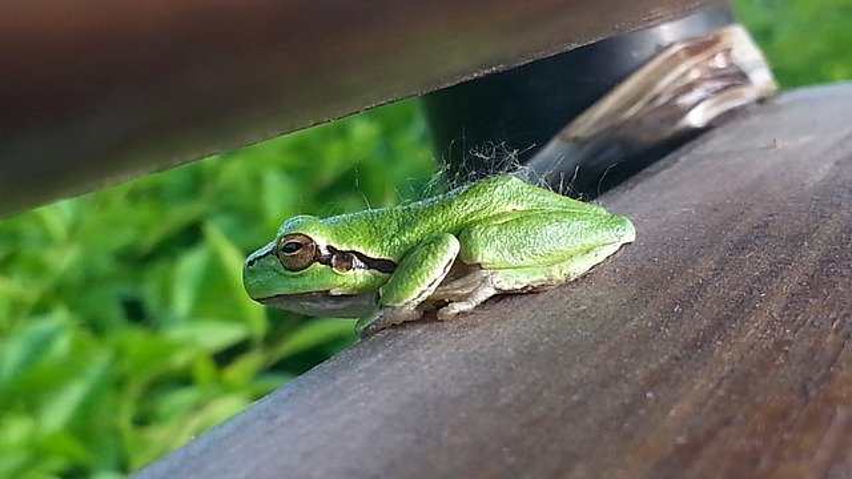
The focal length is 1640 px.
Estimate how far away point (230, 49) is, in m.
0.083
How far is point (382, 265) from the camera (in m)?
0.173
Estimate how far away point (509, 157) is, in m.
0.160
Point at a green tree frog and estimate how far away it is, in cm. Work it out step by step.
Position in the image: (433, 254)
Edges: (244, 281), (633, 225)
Span in pixels = √((633 − 244)² + (281 − 225)²) = 393 px
Real span ≈ 4.0 cm
Depth = focal length × real span ÷ span in pixels = 1640 × 4.0 ÷ 393 = 16.7 cm
